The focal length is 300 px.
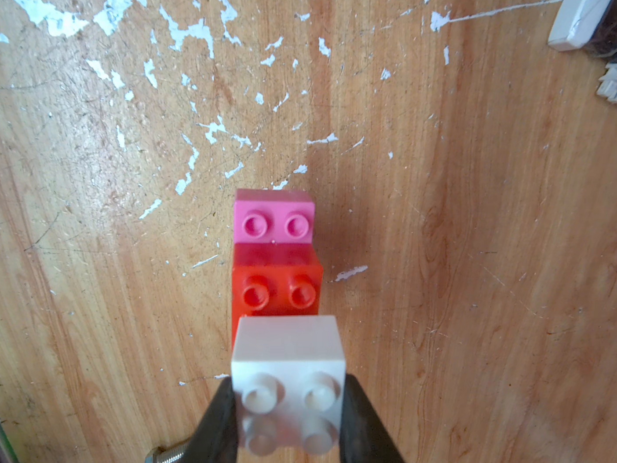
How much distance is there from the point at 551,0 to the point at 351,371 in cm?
30.4

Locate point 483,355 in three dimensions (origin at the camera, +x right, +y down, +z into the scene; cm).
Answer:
(17.4, 11.5, 31.1)

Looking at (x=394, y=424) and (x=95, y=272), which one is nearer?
(x=95, y=272)

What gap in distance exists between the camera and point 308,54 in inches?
7.27

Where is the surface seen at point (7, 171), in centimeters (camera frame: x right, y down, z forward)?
(-18.9, -3.5, 17.1)

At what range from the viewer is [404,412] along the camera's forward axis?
31.9 cm

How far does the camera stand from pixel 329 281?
245 mm

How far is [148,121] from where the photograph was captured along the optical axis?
17.8 centimetres

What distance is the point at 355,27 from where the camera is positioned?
18.5 centimetres

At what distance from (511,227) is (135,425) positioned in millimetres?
365

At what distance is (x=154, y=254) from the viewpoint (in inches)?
8.19

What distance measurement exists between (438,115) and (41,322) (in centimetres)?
32.3

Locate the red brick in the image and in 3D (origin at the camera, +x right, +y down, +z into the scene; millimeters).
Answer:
[277,286], at (-12, 18, 107)

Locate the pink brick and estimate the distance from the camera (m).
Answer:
(275, 215), 0.116 m

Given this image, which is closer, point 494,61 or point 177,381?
point 494,61

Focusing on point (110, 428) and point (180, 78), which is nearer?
point (180, 78)

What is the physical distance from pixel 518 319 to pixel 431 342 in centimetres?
8.9

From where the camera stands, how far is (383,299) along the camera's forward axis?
0.861 feet

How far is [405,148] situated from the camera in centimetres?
21.9

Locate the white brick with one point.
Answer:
(290,354)
